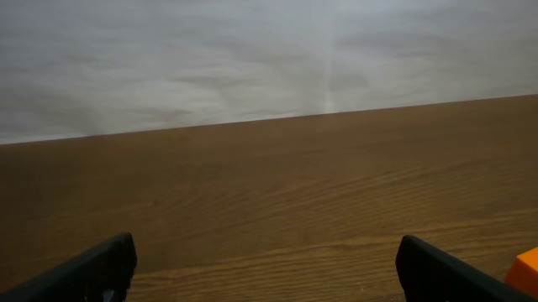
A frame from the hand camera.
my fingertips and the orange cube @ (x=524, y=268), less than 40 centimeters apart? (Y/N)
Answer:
Y.
